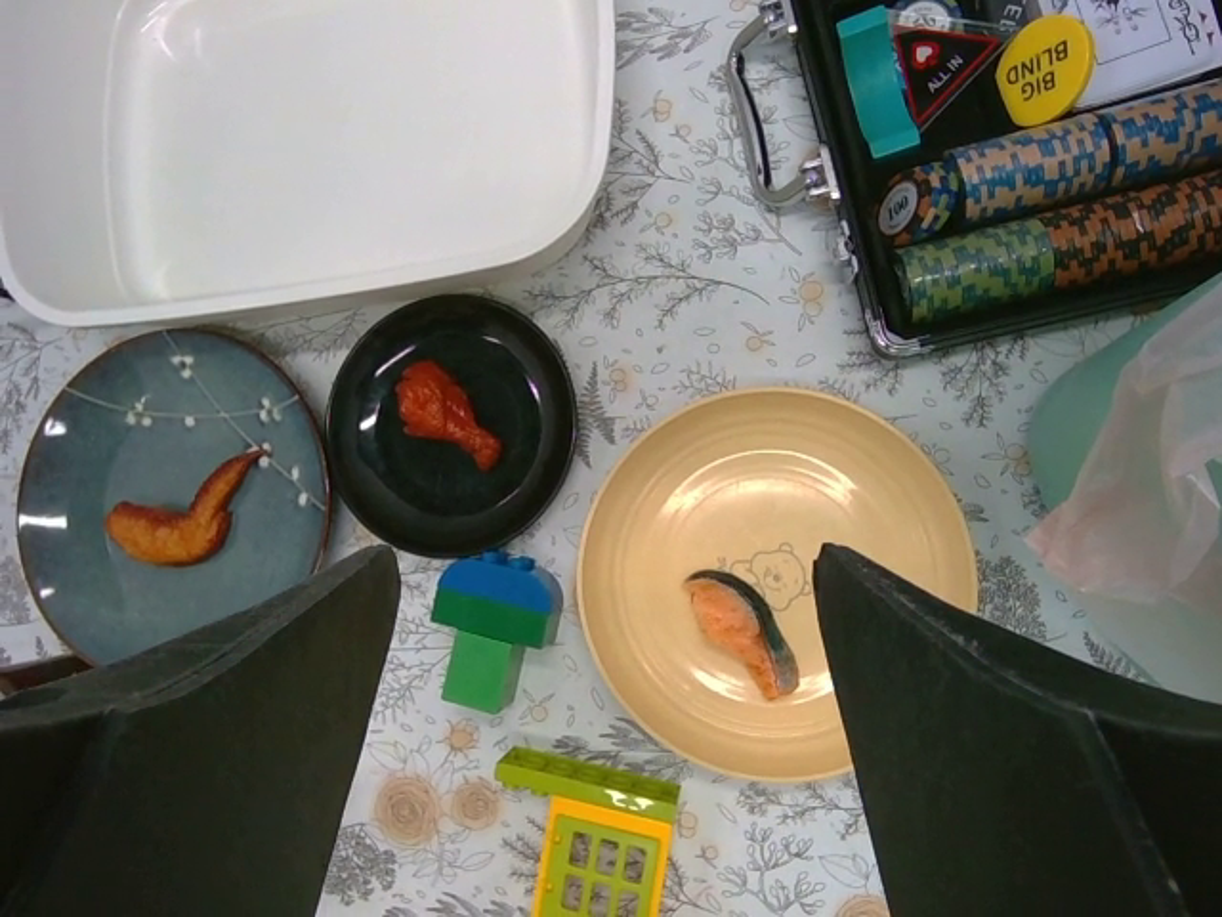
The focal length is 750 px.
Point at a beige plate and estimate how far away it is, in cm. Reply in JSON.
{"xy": [760, 476], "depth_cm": 40.5}
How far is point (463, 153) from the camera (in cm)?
45.3
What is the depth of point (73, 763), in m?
0.061
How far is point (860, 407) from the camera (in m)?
0.376
